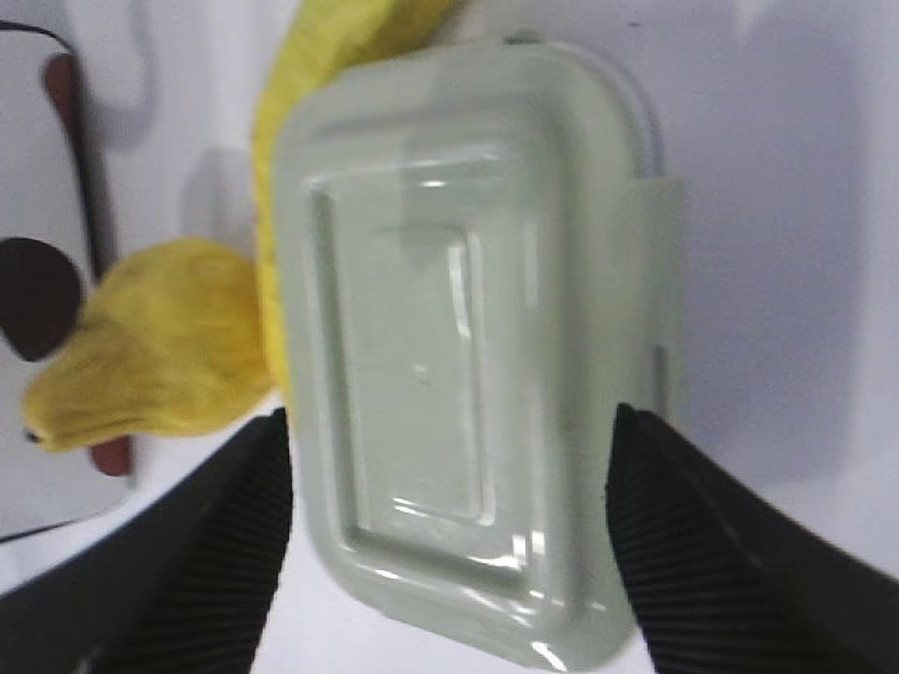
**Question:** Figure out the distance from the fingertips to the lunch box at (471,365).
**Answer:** 4.4 centimeters

